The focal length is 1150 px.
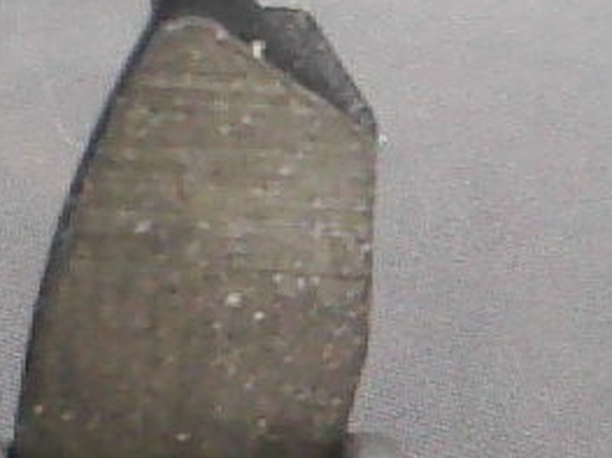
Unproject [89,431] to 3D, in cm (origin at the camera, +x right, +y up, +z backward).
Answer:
(-2.2, -2.1, -11.8)

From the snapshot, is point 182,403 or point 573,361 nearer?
point 182,403

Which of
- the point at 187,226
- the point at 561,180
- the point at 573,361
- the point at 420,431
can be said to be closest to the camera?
the point at 187,226

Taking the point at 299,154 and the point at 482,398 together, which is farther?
the point at 482,398

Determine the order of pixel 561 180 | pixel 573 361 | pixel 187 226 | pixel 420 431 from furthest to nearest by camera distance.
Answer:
1. pixel 561 180
2. pixel 573 361
3. pixel 420 431
4. pixel 187 226

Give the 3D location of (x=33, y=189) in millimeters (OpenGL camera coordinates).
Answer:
(-118, 17, -487)

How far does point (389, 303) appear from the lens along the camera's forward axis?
1.478 ft

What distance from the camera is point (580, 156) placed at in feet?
1.719

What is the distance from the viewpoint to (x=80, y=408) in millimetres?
117

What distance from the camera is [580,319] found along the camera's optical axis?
1.479 ft

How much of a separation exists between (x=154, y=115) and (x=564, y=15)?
1.729 ft

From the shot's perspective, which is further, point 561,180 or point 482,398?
point 561,180

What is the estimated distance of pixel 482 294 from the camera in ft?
1.503

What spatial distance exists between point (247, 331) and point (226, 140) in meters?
0.020

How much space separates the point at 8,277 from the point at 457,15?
28.3 cm

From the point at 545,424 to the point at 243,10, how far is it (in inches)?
12.63

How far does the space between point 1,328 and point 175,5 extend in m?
0.333

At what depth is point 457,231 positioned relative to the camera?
1.588 feet

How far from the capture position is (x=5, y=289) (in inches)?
17.39

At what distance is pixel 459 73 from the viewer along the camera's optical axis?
568 millimetres

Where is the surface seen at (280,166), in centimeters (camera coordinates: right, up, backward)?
(-0.3, 0.6, -11.8)

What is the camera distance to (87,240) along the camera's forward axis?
0.375ft

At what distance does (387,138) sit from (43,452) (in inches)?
16.51
